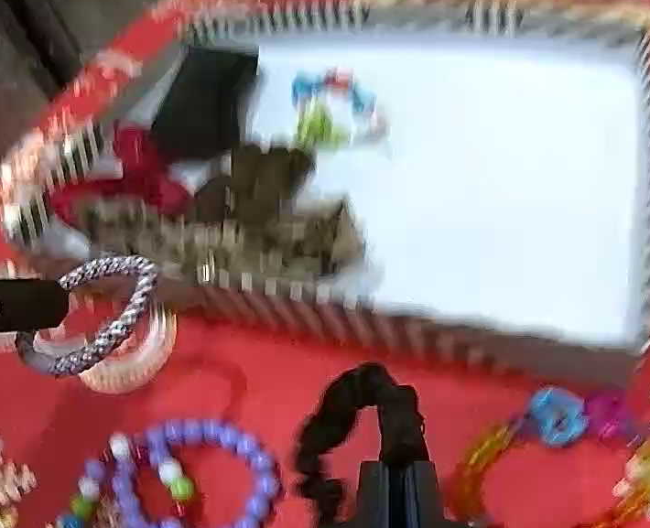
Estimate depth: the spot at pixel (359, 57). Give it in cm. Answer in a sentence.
Looking through the camera, the spot at pixel (359, 57) is about 37.0 centimetres away.

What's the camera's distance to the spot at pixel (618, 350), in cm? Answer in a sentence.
Seen from the camera, the spot at pixel (618, 350) lies at a depth of 16.6 centimetres.

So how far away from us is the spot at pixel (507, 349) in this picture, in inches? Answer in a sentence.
The range from the camera to the spot at pixel (507, 349) is 7.5 inches.

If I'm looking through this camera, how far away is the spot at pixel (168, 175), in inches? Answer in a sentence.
Seen from the camera, the spot at pixel (168, 175) lies at a depth of 13.3 inches.

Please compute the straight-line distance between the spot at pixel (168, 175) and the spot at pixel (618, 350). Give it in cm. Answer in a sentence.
The distance separating the spot at pixel (168, 175) and the spot at pixel (618, 350) is roughly 27.1 centimetres.

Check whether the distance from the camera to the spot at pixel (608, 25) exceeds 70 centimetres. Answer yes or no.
No.

